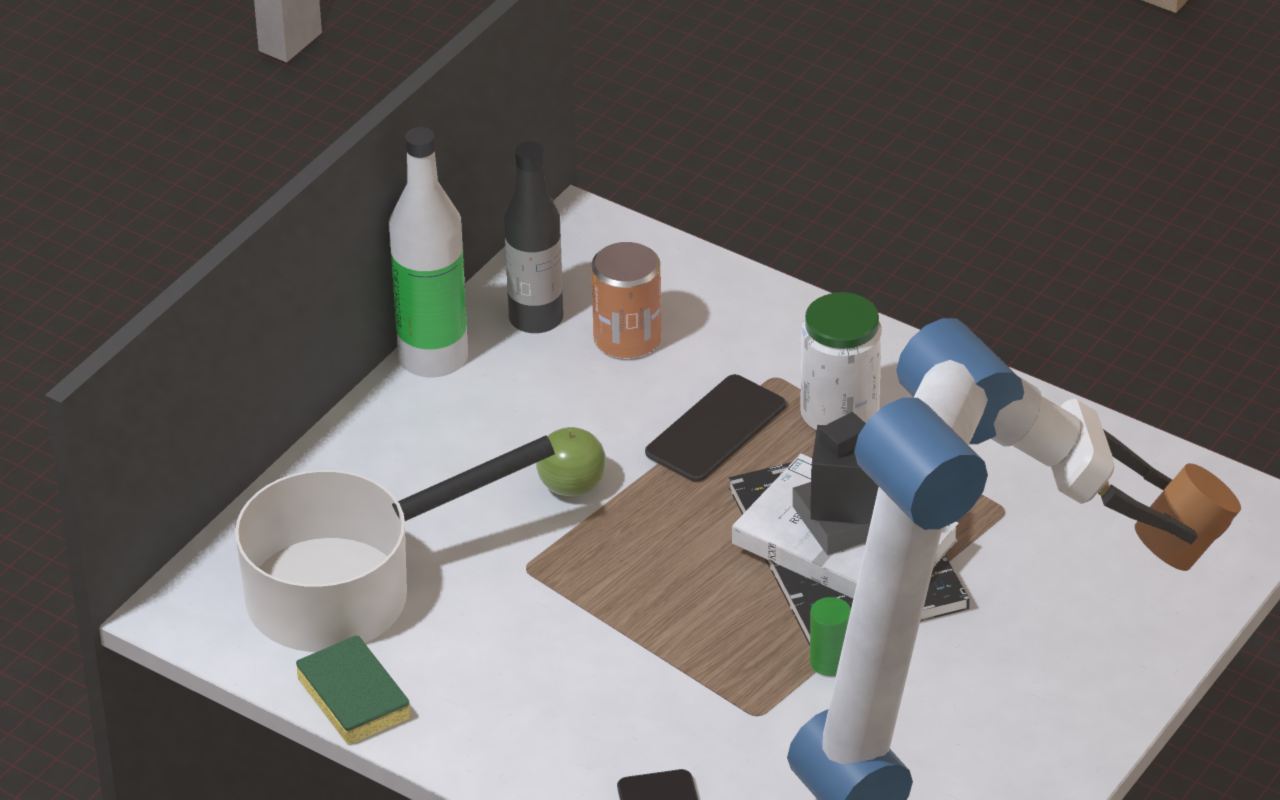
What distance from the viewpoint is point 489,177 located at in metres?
4.68

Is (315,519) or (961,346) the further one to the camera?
(315,519)

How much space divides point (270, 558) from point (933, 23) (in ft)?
8.18

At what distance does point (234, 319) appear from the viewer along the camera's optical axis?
14.235ft

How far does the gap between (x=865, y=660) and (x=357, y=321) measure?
0.94 meters

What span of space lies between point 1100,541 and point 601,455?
1.713ft

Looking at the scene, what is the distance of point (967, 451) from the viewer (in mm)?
3696

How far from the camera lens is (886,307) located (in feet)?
20.12

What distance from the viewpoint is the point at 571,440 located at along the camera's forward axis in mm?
4435

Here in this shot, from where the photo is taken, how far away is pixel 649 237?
4782 millimetres

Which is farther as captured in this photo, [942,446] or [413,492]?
[413,492]

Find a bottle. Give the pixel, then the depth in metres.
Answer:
[533,247], 4.582 metres

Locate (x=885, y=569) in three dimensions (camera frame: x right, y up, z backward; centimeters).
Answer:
(21.6, -14.9, -377.0)

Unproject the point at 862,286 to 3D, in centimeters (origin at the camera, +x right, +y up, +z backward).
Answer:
(32.0, 16.3, -616.8)

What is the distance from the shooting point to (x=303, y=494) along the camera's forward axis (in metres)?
4.38

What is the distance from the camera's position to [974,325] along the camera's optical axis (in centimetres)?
610.1

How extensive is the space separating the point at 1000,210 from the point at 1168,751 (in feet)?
3.61
